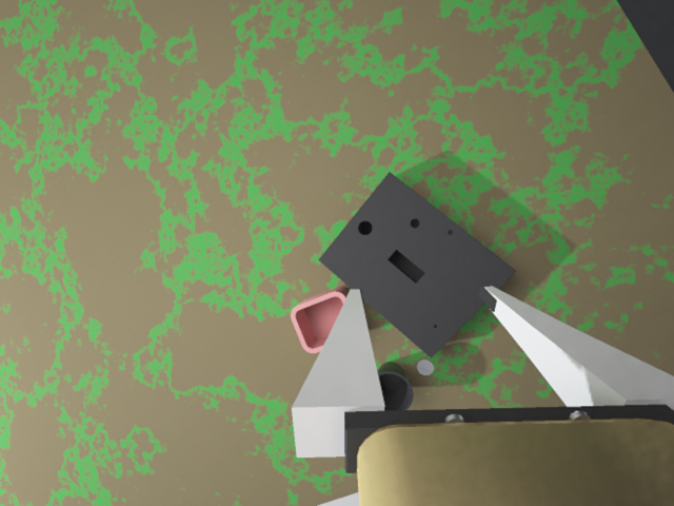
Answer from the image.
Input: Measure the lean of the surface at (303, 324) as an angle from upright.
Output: Approximately 2 degrees.
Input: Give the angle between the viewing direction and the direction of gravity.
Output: Approximately 13 degrees.
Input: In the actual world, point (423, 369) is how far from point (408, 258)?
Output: Approximately 153 mm.
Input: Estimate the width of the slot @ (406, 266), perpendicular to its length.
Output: Approximately 16 mm.
